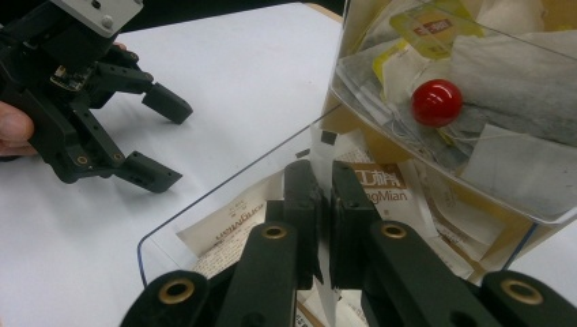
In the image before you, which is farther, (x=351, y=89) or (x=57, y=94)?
(x=57, y=94)

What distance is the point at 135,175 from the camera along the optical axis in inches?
8.06

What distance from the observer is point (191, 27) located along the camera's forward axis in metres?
0.420

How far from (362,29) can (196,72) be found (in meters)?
0.256

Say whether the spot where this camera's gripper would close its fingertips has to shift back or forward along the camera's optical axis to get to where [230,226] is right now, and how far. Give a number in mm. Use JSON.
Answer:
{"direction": "forward", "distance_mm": 61}

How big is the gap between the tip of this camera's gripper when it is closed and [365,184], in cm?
6.9

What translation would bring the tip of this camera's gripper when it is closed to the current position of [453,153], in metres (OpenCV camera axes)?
(0.059, -0.011, 0.008)

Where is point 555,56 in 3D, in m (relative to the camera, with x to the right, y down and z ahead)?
(0.079, -0.032, 0.087)

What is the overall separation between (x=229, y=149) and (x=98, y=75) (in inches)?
4.50

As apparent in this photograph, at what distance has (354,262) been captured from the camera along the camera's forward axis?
7.9cm

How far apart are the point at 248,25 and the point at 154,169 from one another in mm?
324

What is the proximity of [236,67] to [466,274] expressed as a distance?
12.43 inches

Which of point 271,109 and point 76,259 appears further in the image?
point 271,109

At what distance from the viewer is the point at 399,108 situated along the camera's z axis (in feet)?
0.428

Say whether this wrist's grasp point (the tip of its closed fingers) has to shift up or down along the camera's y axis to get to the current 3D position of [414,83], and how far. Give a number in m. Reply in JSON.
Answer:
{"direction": "up", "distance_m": 0.040}

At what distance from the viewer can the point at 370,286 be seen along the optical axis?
0.245 feet

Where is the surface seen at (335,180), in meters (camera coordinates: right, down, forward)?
(0.015, 0.005, 0.093)

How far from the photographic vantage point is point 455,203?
172 millimetres

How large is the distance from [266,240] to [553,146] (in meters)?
0.101

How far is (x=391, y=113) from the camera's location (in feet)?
0.439

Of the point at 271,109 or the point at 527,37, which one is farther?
the point at 271,109

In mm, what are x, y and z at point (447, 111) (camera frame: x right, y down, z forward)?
(56, -18, 103)

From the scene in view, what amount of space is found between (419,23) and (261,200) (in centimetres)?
12.1

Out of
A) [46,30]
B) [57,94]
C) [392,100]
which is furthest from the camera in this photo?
[57,94]

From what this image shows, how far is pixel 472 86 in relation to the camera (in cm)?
10.3

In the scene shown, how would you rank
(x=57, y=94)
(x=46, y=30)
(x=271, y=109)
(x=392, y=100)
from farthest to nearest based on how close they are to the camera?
(x=271, y=109), (x=57, y=94), (x=46, y=30), (x=392, y=100)

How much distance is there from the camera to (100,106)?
25.5cm
